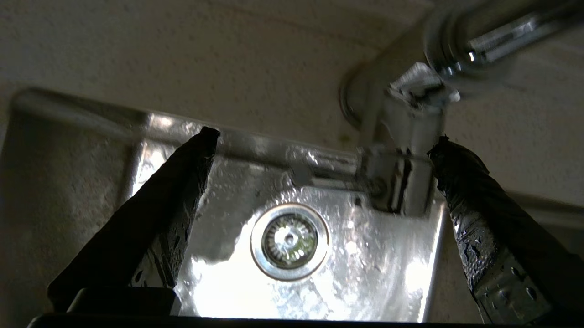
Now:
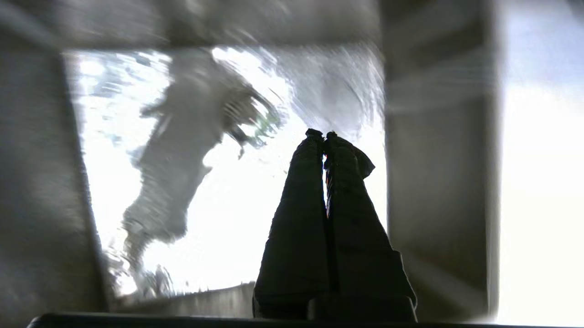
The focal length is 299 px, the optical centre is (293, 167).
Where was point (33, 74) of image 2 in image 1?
[111, 155]
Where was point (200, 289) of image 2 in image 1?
out of view
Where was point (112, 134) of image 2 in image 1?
hidden
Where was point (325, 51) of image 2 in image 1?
hidden
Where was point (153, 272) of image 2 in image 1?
out of view
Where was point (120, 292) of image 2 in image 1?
out of view
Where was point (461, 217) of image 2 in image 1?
out of view
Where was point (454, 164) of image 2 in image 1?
out of view
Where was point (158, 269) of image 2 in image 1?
out of view
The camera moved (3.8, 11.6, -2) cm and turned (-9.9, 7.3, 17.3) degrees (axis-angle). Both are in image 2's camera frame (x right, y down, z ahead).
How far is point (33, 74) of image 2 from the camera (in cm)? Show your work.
Same point in image 1: (111, 155)
Lens distortion: small
Without the rotation = (111, 155) rotated by (9.9, -7.3, -17.3) degrees = (50, 167)
Shift in y = 167 - 74 = 93 px
Pixels from centre = 167 - 167 = 0 px
Depth = (focal length * move down - pixels from centre * move ahead) / shift = (299 * 11.6 - 0 * (-2)) / 93 = (3468.4 - 0) / 93 = 3468.4 / 93 = 37.3 cm
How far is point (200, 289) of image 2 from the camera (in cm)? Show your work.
Same point in image 1: out of view, so can't triangulate
Depth by eye: about 49.7 cm
